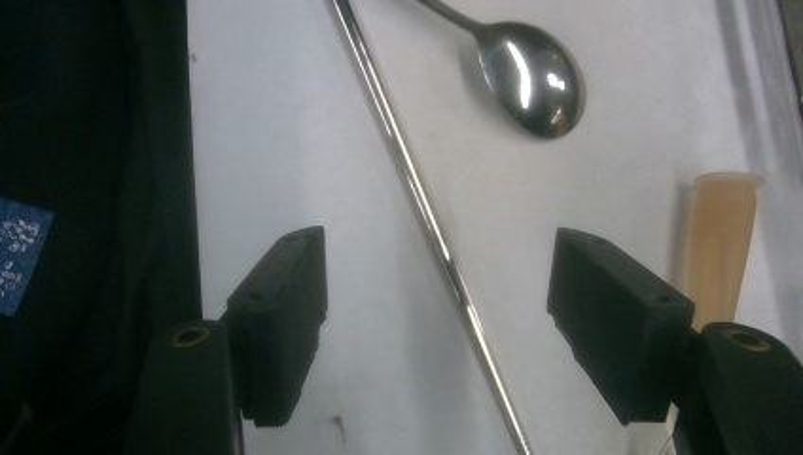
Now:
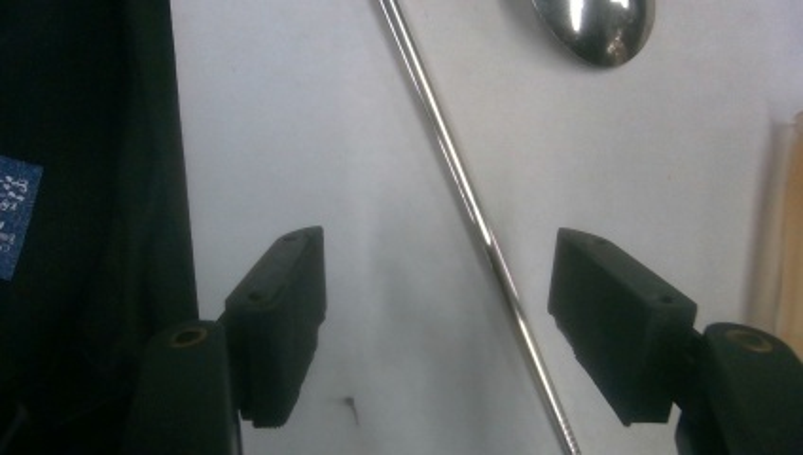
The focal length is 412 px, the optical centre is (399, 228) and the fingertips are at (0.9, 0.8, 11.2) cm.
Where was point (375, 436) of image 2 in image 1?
[360, 451]
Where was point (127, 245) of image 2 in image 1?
[124, 281]
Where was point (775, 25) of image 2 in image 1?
[675, 110]
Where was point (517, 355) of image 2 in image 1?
[480, 373]
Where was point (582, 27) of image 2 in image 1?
[530, 105]
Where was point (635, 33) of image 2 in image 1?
[572, 109]
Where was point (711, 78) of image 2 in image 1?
[631, 148]
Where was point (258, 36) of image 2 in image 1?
[264, 106]
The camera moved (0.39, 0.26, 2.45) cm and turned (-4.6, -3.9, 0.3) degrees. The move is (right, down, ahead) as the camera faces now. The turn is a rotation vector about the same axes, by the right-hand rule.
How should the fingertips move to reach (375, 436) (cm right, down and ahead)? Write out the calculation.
Match in image 1: (360, 451)
Lens distortion: small
Corrected for the turn = (360, 451) rotated by (4.6, 3.9, -0.3) degrees = (390, 409)
Shift in y = 409 - 436 = -27 px
Pixels from centre = 409 - 228 = 181 px
Depth = (focal length * move down - pixels from centre * move ahead) / shift = (412 * 0.26 - 181 * 2.45) / (-27) = (107.12 - 443.45) / (-27) = -336.33 / (-27) = 12.5 cm
Right of the camera = (x - centre x) * depth / focal length = (375 - 399) * 12.5 / 412 = -0.7 cm
Down from the camera = (y - centre y) * depth / focal length = (436 - 228) * 12.5 / 412 = 6.3 cm
Offset = (right, down, depth) - fingertips = (-0.7, 6.3, 12.5) - (0.9, 0.8, 11.2) = (-1.6, 5.5, 1.3) cm
If I closed now, would that point be between the fingertips? no
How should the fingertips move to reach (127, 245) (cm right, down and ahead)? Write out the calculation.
Match in image 1: (124, 281)
Lens distortion: small
Corrected for the turn = (124, 281) rotated by (4.6, 3.9, -0.3) degrees = (165, 247)
Shift in x = 165 - 127 = 38 px
Pixels from centre = 165 - 399 = -234 px
Depth = (focal length * move right - pixels from centre * move ahead) / shift = (412 * 0.39 - (-234) * 2.45) / 38 = (160.68 - (-573.3)) / 38 = 733.98 / 38 = 19.3 cm
Right of the camera ~ -12.9 cm
Down from the camera ~ 0.8 cm
Offset = (right, down, depth) - fingertips = (-12.9, 0.8, 19.3) - (0.9, 0.8, 11.2) = (-13.8, 0.0, 8.1) cm
If I closed now, would that point be between the fingertips? no
